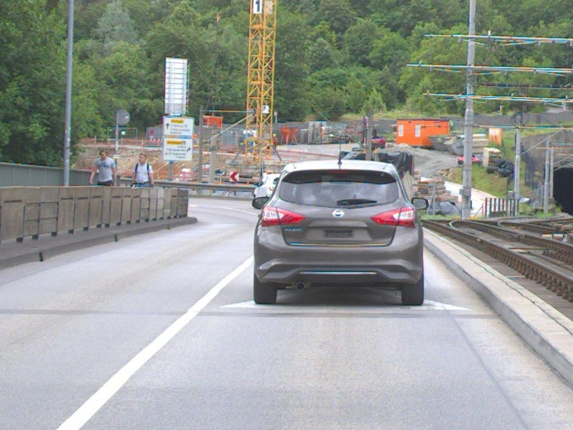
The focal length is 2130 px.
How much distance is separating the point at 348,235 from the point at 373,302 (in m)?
1.16

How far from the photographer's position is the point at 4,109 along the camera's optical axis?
54201mm

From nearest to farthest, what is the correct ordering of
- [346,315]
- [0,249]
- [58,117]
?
1. [346,315]
2. [0,249]
3. [58,117]

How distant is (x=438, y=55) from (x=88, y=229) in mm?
30491

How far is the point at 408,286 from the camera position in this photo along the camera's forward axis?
2178 centimetres

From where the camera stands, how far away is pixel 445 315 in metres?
20.2

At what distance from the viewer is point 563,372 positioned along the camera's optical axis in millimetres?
15146

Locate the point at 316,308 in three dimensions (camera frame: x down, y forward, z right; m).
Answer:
(0.91, 21.08, 0.30)

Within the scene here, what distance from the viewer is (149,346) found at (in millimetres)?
16810

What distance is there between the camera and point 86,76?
57328mm

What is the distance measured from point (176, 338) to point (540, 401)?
4992mm

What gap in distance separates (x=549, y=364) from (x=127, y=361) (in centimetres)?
309

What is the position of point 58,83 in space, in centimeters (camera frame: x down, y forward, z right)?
(-339, 5554, -592)

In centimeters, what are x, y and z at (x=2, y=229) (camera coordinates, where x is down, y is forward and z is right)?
(19, 2868, -379)

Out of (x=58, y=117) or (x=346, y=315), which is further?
(x=58, y=117)

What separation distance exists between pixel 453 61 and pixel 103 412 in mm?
54101

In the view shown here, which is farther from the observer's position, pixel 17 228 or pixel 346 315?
pixel 17 228

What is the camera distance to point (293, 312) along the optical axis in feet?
68.4

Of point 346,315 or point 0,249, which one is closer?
point 346,315

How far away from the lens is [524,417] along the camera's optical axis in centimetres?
1239

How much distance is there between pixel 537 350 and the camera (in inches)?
670

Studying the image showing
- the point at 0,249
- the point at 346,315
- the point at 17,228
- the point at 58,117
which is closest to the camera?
the point at 346,315

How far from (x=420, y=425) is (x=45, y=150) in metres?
44.6
